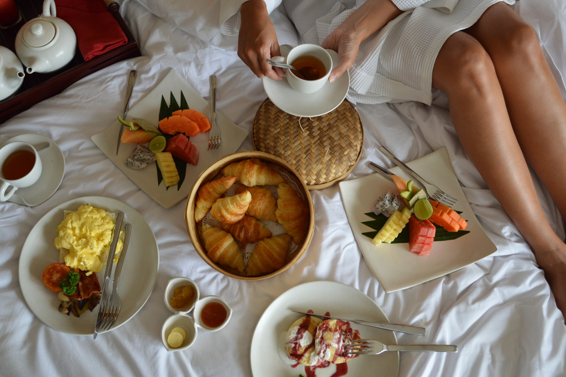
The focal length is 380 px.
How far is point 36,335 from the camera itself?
95 centimetres

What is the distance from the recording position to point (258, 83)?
1.29 metres

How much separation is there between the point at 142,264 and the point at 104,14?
34.2 inches

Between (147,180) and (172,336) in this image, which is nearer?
(172,336)

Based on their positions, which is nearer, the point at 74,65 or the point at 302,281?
the point at 302,281

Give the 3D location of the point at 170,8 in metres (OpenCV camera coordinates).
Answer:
(-0.39, -0.62, 1.27)

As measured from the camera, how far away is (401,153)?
4.05 feet

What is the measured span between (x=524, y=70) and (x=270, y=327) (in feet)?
3.33

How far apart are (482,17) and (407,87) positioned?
0.31m

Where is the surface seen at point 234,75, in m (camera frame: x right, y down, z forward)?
(-0.17, -0.39, 1.29)

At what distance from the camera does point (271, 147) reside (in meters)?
1.16

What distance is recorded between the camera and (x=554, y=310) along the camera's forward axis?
1003mm

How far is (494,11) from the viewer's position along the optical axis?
3.76ft

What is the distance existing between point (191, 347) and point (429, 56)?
104cm

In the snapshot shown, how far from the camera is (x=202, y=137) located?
3.90 ft

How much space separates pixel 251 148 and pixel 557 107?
0.92 m

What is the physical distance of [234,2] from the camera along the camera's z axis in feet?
3.71

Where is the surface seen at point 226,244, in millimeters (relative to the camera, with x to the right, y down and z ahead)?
(-151, 148, 1017)

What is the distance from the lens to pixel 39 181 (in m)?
1.10

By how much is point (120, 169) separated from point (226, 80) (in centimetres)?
46

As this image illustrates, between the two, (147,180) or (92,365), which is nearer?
(92,365)
